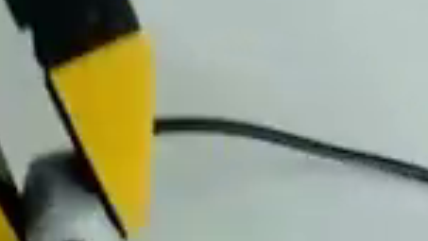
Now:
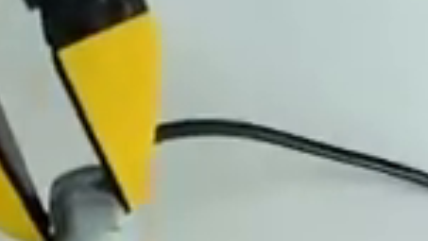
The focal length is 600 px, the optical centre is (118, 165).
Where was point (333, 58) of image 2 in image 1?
[329, 63]
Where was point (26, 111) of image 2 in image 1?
[22, 123]
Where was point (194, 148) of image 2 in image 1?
[189, 144]
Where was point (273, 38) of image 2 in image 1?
[269, 44]
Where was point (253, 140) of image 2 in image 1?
[250, 138]
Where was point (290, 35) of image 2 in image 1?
[286, 41]
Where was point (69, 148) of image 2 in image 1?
hidden
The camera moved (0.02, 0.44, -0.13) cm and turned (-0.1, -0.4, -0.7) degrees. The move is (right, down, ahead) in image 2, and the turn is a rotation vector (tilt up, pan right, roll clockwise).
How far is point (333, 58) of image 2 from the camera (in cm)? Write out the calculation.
In image 1: (329, 63)
Lens distortion: too large to triangulate
Depth by eye ≈ 31.0 cm
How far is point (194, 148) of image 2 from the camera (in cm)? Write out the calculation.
In image 1: (189, 144)
Lens distortion: small
Without the rotation = (189, 144) rotated by (0.1, 0.4, 0.7) degrees = (194, 144)
Disparity in y = 144 - 148 = -4 px, too small to triangulate
Depth by eye ≈ 26.6 cm
